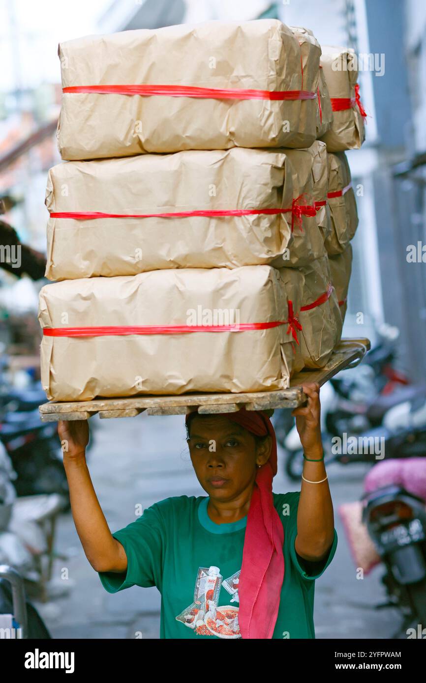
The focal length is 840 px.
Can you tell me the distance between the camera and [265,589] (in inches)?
89.3

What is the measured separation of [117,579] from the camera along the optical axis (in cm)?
238

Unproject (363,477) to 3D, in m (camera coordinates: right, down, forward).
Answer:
(1.62, 1.47, 9.02)

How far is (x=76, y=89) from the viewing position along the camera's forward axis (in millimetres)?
2219

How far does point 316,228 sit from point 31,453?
538 centimetres

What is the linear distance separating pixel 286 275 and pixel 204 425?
48 centimetres

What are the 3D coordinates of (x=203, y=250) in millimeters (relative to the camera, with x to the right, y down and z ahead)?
(-24, -237, 2186)

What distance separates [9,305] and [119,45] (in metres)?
15.0

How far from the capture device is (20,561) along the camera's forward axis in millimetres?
4832

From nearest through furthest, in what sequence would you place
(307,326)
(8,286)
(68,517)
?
(307,326)
(68,517)
(8,286)

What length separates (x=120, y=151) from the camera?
2254mm

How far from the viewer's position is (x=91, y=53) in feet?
7.22

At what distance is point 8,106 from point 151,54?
13.4 metres

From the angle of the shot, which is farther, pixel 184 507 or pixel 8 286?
pixel 8 286

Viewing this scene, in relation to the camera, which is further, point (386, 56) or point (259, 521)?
point (386, 56)

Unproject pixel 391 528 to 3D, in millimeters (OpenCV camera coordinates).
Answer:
(950, 997, 4449)

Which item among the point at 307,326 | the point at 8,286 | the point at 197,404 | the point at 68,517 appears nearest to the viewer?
the point at 197,404

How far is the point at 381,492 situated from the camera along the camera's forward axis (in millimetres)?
4570

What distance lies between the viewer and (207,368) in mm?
2133

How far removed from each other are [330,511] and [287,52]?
3.95 feet

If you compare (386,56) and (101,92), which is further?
(386,56)

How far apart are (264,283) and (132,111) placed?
577 millimetres

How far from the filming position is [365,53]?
27.7ft
